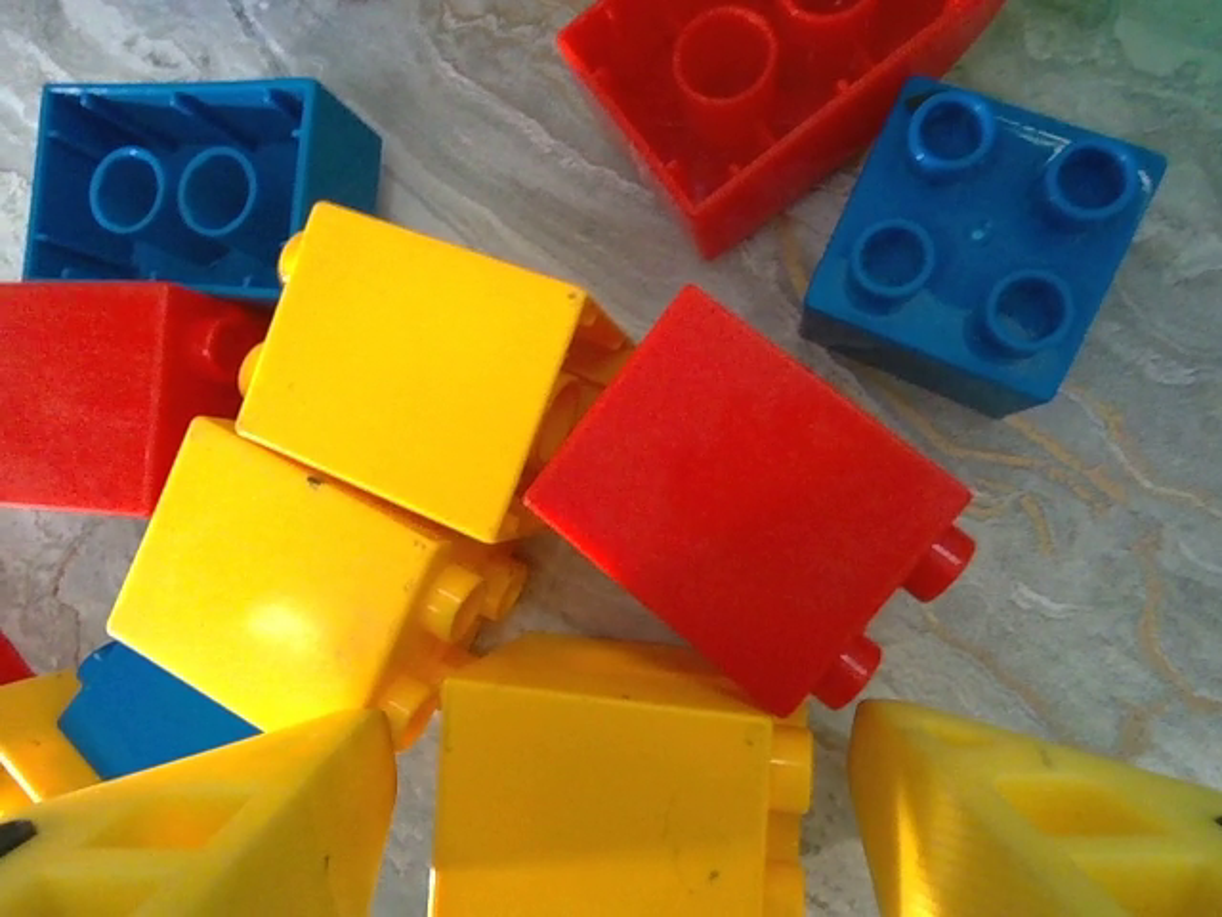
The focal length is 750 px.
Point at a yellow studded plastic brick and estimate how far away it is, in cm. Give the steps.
Pixel: (602, 822)
Opposite edges: (438, 774), (812, 774)
Span in pixels = 812 - 438 = 374 px
True span ≈ 3.9 cm
Distance = focal length × true span / span in pixels = 750 × 3.9 / 374 = 7.8 cm
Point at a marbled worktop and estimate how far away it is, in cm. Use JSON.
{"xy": [1127, 631], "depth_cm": 10.1}
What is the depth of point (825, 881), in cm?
10.7
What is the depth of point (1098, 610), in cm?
10.1
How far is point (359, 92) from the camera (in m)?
0.129
